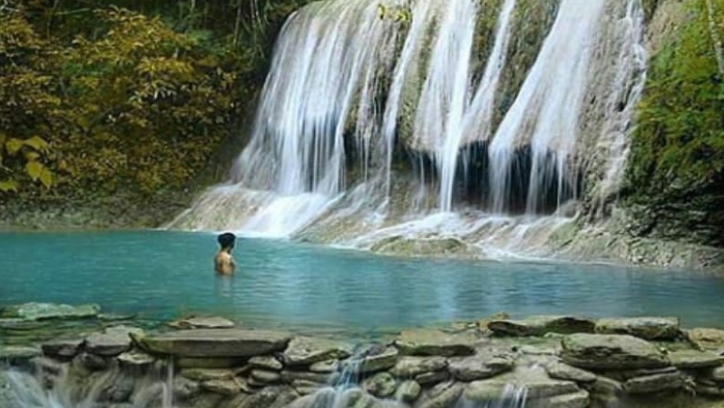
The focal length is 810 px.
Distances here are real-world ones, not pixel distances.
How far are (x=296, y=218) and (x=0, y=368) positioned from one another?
31.2 ft

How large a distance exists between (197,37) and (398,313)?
12462 millimetres

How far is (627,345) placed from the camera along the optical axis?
429 cm

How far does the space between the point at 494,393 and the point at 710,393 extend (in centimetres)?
111

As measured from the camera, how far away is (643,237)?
30.5 ft

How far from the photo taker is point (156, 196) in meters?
16.4

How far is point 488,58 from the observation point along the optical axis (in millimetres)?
12771

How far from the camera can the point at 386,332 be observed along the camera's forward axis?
5230 millimetres

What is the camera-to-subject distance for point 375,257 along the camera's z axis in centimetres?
1007

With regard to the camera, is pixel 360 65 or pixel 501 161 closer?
pixel 501 161

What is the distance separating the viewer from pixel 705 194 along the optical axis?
903 centimetres

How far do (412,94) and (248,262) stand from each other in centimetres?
518

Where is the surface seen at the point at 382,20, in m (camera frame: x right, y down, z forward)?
(0.37, -3.35, 14.71)

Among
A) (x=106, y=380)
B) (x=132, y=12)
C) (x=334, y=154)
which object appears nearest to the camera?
(x=106, y=380)

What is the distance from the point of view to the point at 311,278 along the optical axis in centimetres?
814

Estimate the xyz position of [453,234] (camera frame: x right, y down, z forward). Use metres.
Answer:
(1.24, 0.42, 11.00)

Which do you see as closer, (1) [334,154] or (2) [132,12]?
(1) [334,154]

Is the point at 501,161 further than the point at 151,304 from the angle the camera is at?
Yes

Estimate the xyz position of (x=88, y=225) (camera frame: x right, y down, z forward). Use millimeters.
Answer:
(-5329, 425, 15533)

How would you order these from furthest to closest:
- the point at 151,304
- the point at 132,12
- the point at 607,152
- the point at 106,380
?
the point at 132,12 > the point at 607,152 > the point at 151,304 > the point at 106,380

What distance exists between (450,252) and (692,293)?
363 centimetres

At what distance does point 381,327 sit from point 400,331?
0.66ft

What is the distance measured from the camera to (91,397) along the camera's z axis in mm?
4377
